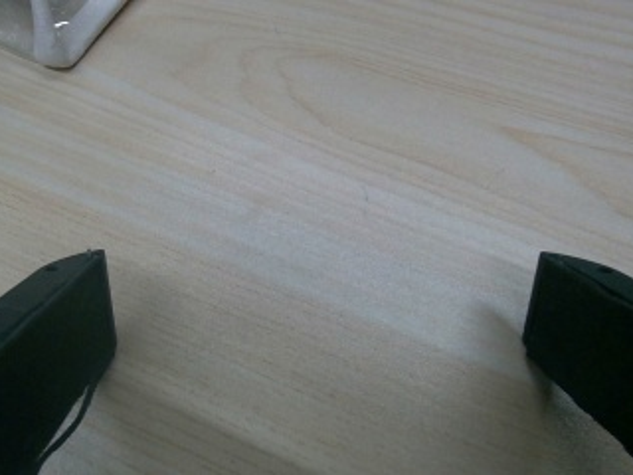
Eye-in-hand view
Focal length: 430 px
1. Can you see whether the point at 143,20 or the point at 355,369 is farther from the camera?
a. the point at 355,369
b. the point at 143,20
b
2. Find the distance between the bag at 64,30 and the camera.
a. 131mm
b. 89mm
a
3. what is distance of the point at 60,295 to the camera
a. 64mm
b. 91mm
a
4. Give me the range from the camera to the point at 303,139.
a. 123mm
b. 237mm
a
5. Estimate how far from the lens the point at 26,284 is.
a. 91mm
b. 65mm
b
